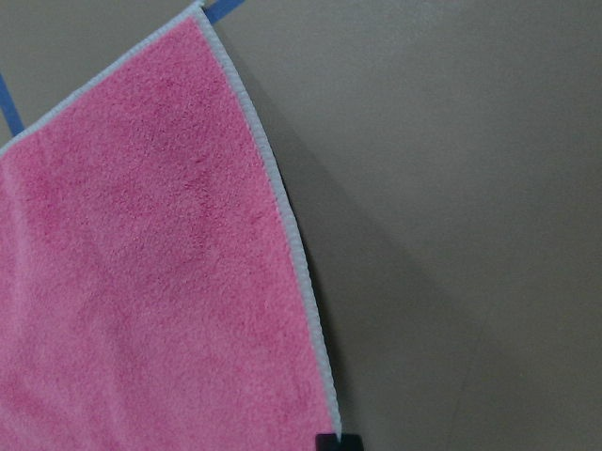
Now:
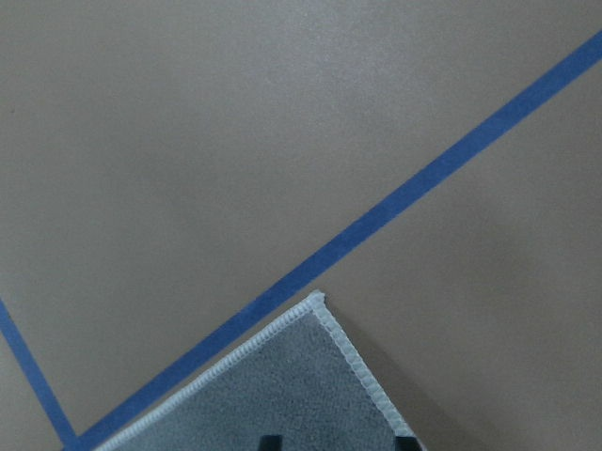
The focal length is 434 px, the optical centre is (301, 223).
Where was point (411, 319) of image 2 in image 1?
[316, 37]
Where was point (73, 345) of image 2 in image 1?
[34, 64]
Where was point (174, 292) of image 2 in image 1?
[122, 17]
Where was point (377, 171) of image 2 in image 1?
out of view
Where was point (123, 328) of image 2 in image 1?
[76, 48]
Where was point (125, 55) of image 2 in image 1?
out of view
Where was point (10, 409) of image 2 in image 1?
out of view
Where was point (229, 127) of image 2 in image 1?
out of view
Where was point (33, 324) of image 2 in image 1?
[3, 48]
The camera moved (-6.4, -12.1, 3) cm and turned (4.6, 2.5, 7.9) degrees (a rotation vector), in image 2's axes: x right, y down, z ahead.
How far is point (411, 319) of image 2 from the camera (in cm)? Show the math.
Same point in image 1: (316, 37)
Lens distortion: small
Without the rotation = (316, 37) rotated by (-4.6, -2.5, -7.9) degrees = (274, 78)
Parallax in y = 78 - 319 = -241 px
Pixels from centre = 78 - 223 = -145 px
Depth = (focal length * move down - pixels from centre * move ahead) / parallax = (434 * (-12.1) - (-145) * 3) / (-241) = (-5251.4 - (-435)) / (-241) = -4816.4 / (-241) = 20.0 cm
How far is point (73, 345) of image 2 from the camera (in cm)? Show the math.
Same point in image 1: (34, 64)
Lens distortion: small
Without the rotation = (34, 64) rotated by (-4.6, -2.5, -7.9) degrees = (-4, 138)
Parallax in y = 138 - 345 = -207 px
Pixels from centre = 138 - 223 = -85 px
Depth = (focal length * move down - pixels from centre * move ahead) / parallax = (434 * (-12.1) - (-85) * 3) / (-207) = (-5251.4 - (-255)) / (-207) = -4996.4 / (-207) = 24.1 cm
